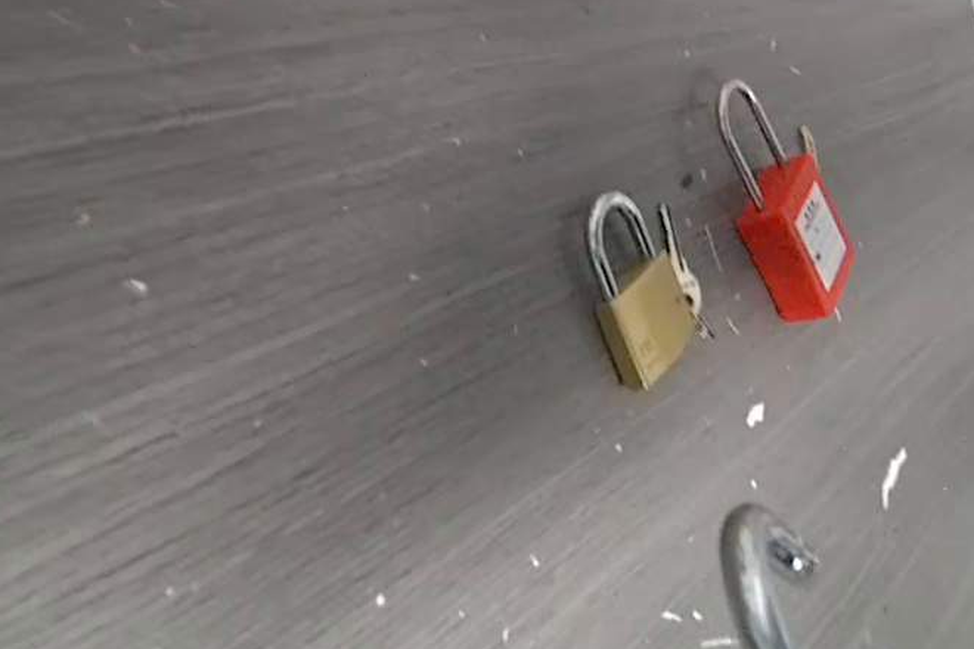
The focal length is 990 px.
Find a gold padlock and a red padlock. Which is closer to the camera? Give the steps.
Gold padlock: at (642, 313), depth ~ 29.7 cm
Red padlock: at (800, 245), depth ~ 36.0 cm
Comparison: 29.7 < 36.0
Answer: gold padlock
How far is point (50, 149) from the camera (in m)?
0.182
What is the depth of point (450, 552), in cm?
23.6
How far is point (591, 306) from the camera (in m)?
0.293
